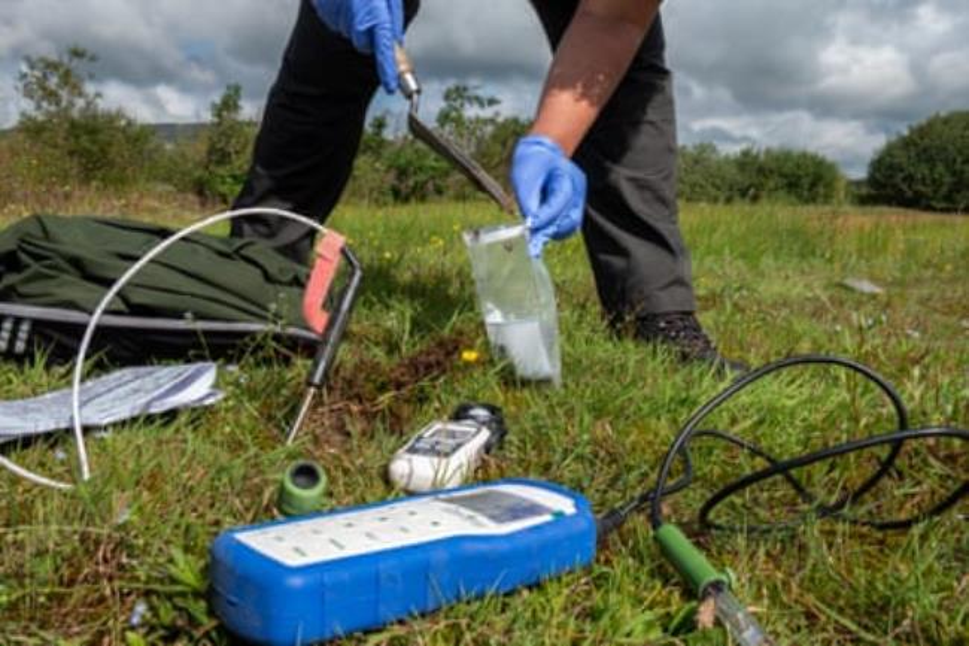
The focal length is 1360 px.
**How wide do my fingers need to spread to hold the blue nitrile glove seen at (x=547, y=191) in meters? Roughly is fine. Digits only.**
0.1

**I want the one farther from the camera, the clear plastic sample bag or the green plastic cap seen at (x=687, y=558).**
clear plastic sample bag

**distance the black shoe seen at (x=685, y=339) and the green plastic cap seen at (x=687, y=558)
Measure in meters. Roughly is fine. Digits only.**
0.8

